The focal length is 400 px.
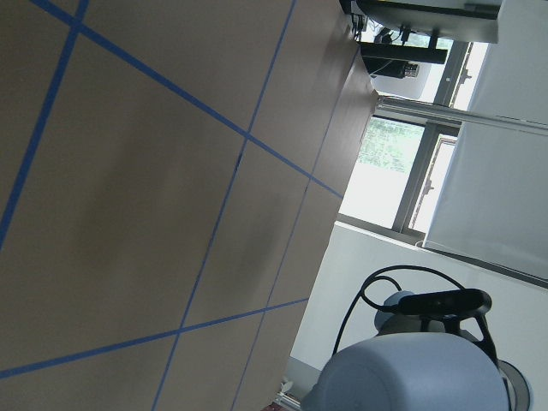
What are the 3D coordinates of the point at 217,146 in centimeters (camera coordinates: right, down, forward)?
(-9.8, -10.4, 68.2)

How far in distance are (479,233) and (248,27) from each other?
2173 mm

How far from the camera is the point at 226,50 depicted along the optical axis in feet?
2.063

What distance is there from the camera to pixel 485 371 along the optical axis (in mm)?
299

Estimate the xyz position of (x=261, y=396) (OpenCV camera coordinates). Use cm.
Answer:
(-4.0, 61.4, 129.2)

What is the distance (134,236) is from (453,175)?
2300 millimetres

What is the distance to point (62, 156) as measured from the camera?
43.8 cm

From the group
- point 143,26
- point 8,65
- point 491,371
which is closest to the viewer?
point 491,371

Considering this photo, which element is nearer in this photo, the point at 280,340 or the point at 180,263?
the point at 180,263

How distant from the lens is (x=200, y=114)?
62.1 cm

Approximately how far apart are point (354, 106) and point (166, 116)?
79.8 centimetres

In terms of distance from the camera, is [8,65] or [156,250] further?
[156,250]

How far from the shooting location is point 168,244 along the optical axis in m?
0.648

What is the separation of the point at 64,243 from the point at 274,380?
1074mm

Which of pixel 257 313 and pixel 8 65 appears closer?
pixel 8 65

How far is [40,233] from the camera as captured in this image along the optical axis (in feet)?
1.455

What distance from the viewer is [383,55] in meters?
1.182

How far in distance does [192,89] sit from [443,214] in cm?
221.2

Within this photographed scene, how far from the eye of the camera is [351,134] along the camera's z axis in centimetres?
128.0

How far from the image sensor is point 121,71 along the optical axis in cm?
47.4

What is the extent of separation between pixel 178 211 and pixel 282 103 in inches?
13.65

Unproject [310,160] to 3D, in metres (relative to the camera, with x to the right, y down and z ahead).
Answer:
(0.097, -0.125, 1.064)

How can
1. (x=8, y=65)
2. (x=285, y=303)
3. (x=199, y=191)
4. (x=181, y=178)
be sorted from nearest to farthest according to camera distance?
(x=8, y=65) < (x=181, y=178) < (x=199, y=191) < (x=285, y=303)
